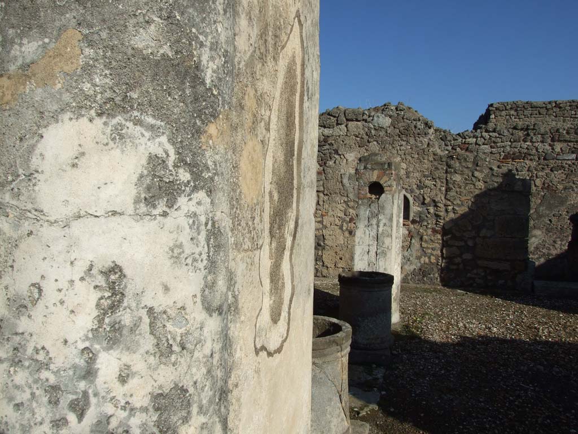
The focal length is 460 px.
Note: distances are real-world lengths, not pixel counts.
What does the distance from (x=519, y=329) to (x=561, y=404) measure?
255 centimetres

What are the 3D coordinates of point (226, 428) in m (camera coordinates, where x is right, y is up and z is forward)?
(-0.13, -0.42, 0.91)

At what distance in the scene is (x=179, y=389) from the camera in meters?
0.79

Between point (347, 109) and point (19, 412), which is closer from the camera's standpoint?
point (19, 412)

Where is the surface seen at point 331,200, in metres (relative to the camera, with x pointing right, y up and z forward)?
(0.98, 0.37, 10.51)

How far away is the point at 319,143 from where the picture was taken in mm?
10883

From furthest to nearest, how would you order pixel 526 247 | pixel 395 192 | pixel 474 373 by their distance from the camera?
pixel 526 247, pixel 395 192, pixel 474 373

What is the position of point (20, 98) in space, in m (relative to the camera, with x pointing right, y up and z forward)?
(-0.44, 0.19, 0.74)

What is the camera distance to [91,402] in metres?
0.72

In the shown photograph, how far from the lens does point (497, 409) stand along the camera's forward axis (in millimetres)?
4199

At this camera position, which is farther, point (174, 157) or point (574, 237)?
point (574, 237)

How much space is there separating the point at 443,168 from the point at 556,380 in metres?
5.95

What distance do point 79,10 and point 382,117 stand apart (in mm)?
10526

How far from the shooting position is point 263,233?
1.16 meters

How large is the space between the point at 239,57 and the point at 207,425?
0.73 metres

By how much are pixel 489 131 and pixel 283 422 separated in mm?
10608

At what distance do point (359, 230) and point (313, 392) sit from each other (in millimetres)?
4096

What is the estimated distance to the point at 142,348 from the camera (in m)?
0.75

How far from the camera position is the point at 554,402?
436cm

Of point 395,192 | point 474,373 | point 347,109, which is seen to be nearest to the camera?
point 474,373

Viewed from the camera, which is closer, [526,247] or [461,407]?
[461,407]

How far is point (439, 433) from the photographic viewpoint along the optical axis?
376 cm

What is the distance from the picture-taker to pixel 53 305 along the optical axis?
2.38 feet
